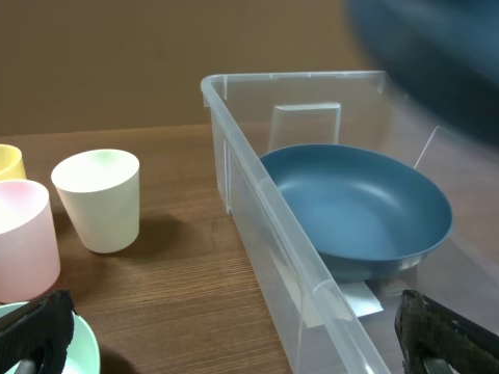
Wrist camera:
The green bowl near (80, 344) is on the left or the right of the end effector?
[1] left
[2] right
[1]
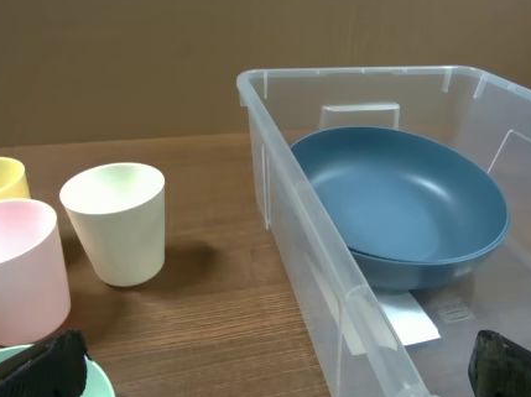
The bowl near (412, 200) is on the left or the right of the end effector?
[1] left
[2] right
[2]
